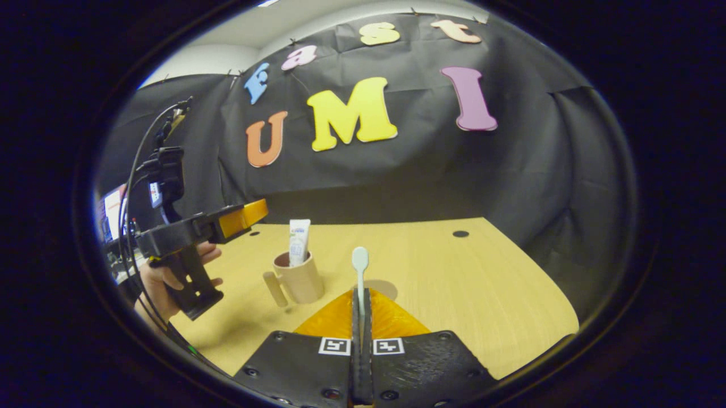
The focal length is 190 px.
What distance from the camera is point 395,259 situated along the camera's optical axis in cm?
45.4

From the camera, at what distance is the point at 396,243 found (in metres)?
0.549

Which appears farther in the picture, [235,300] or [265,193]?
[265,193]

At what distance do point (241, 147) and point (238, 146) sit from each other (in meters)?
0.053

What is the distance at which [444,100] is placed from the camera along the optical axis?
0.526 metres

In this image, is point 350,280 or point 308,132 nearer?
point 350,280

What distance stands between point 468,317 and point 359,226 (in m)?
0.582

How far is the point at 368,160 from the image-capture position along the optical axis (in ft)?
2.287

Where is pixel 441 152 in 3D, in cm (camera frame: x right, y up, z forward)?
(28.5, 24.0, 60.5)

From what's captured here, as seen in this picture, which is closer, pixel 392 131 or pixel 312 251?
pixel 312 251

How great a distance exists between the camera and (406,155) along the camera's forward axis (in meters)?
0.647

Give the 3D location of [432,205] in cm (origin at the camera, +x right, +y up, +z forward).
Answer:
(26.9, 1.9, 68.8)

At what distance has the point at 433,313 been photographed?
9.54 inches

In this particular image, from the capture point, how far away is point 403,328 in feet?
0.270

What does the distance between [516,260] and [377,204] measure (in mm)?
557

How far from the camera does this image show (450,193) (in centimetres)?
64.9

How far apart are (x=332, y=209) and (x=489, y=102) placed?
2.783ft

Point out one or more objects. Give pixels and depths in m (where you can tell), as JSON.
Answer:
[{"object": "cup", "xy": [299, 280], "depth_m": 0.286}, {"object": "round coaster", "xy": [385, 288], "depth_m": 0.336}, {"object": "toothbrush", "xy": [359, 270]}]
